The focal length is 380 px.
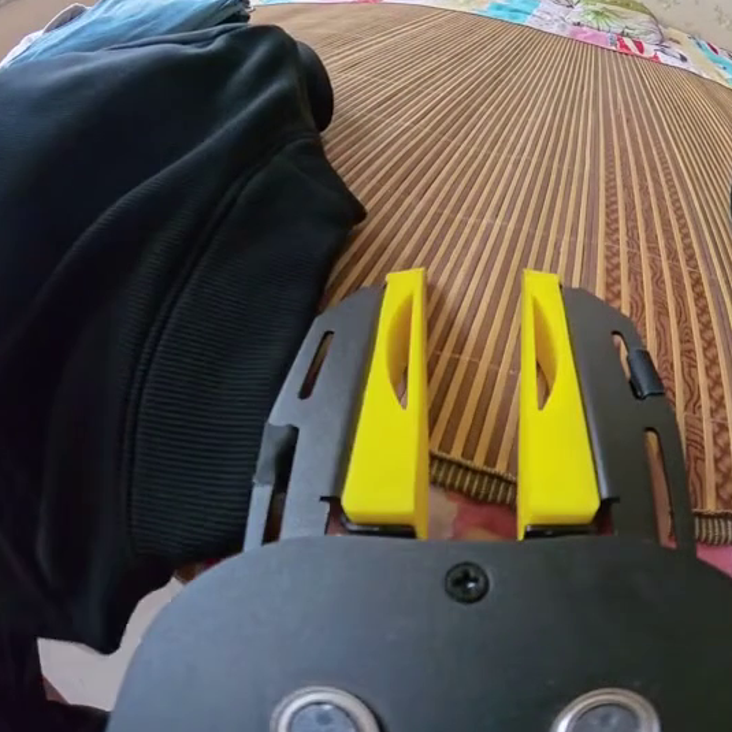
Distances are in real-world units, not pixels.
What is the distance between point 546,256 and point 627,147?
0.205 m

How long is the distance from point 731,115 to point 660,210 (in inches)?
17.45

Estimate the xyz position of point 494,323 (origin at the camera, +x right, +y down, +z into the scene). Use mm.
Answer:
(59, -19, 168)

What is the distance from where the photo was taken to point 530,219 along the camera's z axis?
206mm

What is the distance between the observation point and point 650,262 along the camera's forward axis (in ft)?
0.583

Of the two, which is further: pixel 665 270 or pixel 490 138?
pixel 490 138

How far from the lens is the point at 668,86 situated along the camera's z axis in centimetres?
37.0

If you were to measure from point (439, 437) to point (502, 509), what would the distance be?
0.036 metres

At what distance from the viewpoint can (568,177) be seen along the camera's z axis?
0.231m

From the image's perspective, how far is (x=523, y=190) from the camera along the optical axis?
0.223 metres

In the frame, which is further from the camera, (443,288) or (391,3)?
(391,3)

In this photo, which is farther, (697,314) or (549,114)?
(549,114)

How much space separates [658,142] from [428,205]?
28.3 cm

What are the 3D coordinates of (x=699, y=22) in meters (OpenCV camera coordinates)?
(1.191, -1.269, 0.647)

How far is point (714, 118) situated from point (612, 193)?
14.97 inches

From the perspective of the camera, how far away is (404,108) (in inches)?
11.83

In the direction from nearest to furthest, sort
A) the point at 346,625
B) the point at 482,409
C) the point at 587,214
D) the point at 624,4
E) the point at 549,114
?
the point at 346,625
the point at 482,409
the point at 587,214
the point at 549,114
the point at 624,4

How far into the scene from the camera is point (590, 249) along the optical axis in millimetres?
188

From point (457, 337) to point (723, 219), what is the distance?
249mm

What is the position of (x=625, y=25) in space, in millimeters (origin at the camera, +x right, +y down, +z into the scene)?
(700, -972, 623)

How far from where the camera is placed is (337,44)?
444mm

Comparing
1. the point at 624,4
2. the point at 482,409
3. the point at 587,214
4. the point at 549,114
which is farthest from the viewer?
the point at 624,4

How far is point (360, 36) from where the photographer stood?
46.9 centimetres
